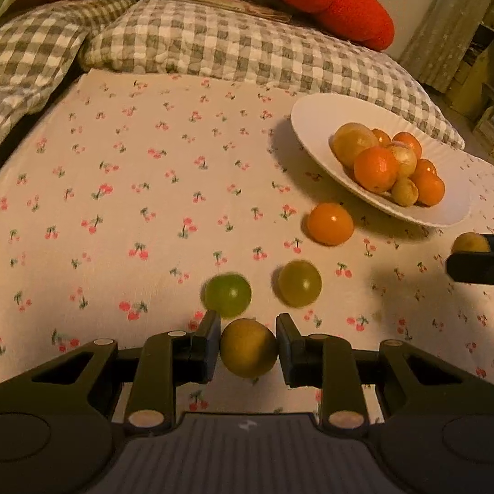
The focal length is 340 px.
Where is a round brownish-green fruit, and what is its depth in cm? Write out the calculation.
Location: (248, 347)
Edge pixels: (248, 318), (248, 378)
Apparent size = 378 - 318 = 60 px
Actual size ≈ 2.6 cm
Depth = focal length × actual size / apparent size = 340 × 2.6 / 60 = 14.7 cm
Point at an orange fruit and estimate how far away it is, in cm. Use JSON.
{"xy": [374, 165], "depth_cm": 27.4}
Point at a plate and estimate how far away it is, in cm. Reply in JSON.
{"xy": [319, 114], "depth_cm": 33.8}
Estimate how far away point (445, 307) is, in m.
0.253
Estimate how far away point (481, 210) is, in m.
0.389
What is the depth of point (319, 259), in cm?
25.3
